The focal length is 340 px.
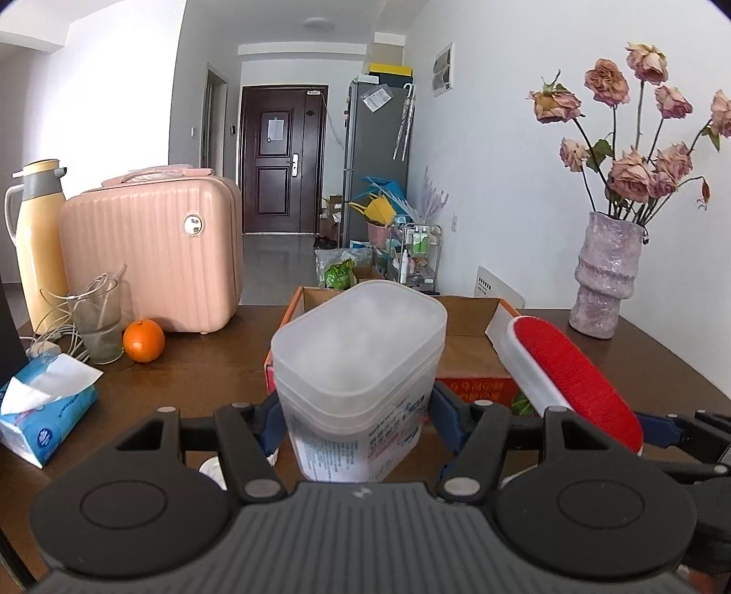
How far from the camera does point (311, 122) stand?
4.088 metres

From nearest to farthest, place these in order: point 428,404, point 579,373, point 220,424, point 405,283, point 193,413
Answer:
point 220,424, point 428,404, point 579,373, point 193,413, point 405,283

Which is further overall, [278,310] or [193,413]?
[278,310]

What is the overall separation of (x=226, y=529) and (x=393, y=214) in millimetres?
2595

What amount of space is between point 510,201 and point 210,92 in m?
3.322

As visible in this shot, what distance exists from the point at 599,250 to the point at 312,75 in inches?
179.14

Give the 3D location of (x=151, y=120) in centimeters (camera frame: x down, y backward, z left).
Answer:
(-141.2, -196.3, 162.3)

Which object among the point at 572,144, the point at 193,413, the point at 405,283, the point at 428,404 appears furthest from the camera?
the point at 405,283

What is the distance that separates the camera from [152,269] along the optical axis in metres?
0.420

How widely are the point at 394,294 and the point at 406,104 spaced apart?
3.048 meters

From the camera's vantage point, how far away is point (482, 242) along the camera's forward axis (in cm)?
155.0

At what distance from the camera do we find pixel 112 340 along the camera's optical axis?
1.276 ft

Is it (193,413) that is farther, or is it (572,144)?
(572,144)

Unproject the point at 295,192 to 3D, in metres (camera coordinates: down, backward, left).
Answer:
(-1.531, -4.434, 0.935)

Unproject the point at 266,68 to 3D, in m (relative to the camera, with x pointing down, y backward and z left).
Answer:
(-3.169, -3.648, 1.305)

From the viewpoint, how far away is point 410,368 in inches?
4.17

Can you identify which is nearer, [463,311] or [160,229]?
[160,229]

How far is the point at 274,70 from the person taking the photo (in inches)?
145.09

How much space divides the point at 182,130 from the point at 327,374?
3056 mm

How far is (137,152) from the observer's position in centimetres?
203.7

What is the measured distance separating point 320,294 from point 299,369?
425 mm

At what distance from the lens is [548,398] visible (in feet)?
0.557

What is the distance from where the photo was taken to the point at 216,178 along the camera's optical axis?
440mm
